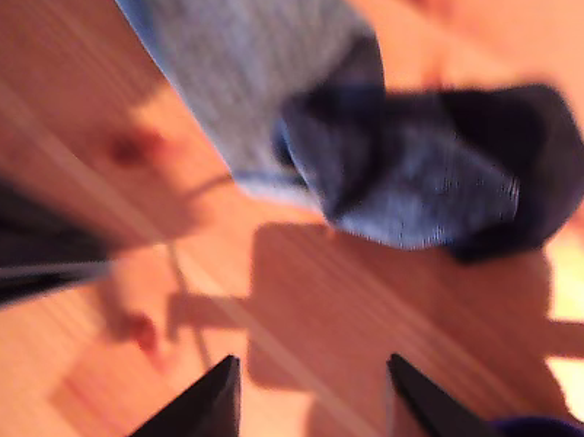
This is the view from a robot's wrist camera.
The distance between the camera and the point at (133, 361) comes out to 29.1 centimeters.
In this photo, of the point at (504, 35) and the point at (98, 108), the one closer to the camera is the point at (504, 35).
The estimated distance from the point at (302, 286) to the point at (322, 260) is 1.4 centimeters.
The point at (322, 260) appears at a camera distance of 26.8 centimeters.
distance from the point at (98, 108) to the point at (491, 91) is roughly 17.7 centimeters
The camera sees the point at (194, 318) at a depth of 28.4 centimeters.
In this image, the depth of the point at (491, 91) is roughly 25.1 centimeters.
